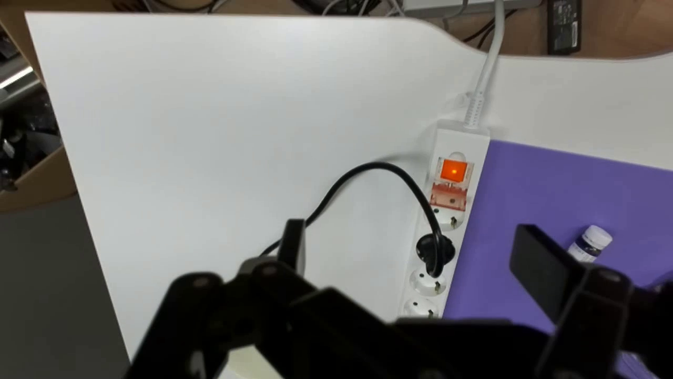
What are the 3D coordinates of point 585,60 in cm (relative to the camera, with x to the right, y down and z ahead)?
(21.3, -11.3, 33.4)

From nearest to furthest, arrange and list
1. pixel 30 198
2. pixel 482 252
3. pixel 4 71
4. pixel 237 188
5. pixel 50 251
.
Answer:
pixel 482 252 → pixel 237 188 → pixel 4 71 → pixel 30 198 → pixel 50 251

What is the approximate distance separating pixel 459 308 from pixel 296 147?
27.5 centimetres

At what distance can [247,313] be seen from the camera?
11.3 cm

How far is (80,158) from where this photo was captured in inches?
21.15

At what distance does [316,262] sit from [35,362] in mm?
1158

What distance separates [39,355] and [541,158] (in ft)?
4.723

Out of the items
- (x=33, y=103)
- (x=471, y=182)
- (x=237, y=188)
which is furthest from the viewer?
(x=33, y=103)

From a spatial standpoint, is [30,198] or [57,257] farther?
[57,257]

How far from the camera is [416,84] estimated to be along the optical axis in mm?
378

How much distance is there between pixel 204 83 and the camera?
1.444 feet

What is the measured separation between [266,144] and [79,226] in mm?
1210

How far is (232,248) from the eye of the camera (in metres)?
0.529

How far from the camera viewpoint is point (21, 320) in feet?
3.741

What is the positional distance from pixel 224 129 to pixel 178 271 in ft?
0.824

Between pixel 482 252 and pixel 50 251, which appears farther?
pixel 50 251

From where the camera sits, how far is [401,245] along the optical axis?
0.455 m

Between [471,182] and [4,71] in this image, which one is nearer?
[471,182]

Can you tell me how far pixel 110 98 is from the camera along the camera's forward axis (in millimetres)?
483

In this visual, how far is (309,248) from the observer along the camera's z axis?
1.620 ft

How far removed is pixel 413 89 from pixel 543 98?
11.7 cm

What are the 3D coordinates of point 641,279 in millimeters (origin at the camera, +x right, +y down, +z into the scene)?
(309, 90, 394)

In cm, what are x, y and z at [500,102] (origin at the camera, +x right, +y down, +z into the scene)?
(15.3, -8.3, 36.4)
